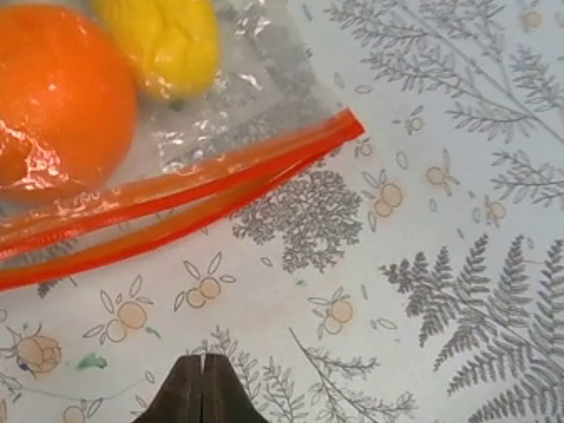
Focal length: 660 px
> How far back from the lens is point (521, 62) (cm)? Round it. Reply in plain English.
Depth: 35 centimeters.
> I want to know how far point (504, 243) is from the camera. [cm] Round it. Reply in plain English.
I'd say 32 centimeters.
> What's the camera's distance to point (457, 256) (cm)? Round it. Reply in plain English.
Roughly 32 centimeters.
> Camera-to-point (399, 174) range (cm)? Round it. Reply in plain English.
I'd say 32 centimeters.
